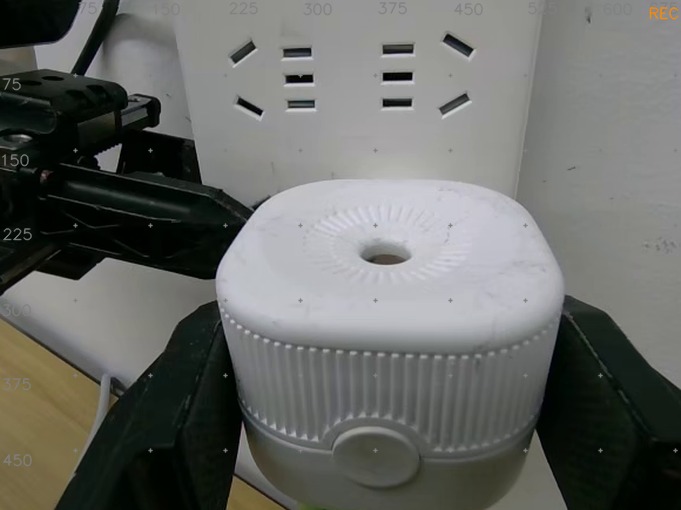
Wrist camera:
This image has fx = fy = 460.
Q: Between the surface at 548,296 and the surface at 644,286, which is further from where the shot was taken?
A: The surface at 644,286
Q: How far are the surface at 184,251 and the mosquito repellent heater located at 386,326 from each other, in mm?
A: Approx. 83 mm
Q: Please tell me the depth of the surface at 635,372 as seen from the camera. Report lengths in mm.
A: Approx. 64 mm
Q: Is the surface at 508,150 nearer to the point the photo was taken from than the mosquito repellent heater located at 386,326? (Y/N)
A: N
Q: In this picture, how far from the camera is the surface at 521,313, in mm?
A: Approx. 63 mm
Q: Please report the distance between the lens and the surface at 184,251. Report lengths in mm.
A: Approx. 127 mm
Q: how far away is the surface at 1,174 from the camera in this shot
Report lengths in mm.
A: Approx. 118 mm
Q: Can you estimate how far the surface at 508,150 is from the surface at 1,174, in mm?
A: Approx. 129 mm
